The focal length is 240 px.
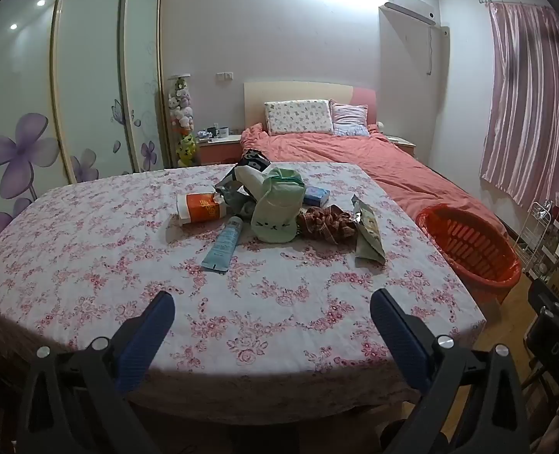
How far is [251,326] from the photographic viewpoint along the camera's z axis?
0.236m

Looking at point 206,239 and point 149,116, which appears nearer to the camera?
point 206,239

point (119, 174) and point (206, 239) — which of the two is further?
point (119, 174)

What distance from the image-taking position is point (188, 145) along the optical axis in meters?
2.222

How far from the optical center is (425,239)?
14.58 inches

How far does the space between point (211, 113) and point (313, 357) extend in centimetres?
257.3

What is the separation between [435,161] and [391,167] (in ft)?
6.556

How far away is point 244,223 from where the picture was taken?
405 mm

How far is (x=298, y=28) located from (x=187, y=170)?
2.362 m

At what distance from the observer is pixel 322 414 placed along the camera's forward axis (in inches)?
9.06

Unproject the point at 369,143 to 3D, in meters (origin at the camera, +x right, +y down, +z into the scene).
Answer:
(0.855, -0.798, 2.047)

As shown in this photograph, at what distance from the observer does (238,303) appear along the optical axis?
26.3cm

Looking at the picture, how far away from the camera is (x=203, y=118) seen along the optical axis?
227.6 centimetres

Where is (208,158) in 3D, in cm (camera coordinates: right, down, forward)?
(-70.0, -67.5, 220.6)

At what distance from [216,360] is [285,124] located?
226.0cm

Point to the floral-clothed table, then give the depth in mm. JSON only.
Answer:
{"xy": [82, 247], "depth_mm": 330}

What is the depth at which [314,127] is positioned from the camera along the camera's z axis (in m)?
2.201

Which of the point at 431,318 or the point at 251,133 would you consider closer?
the point at 431,318
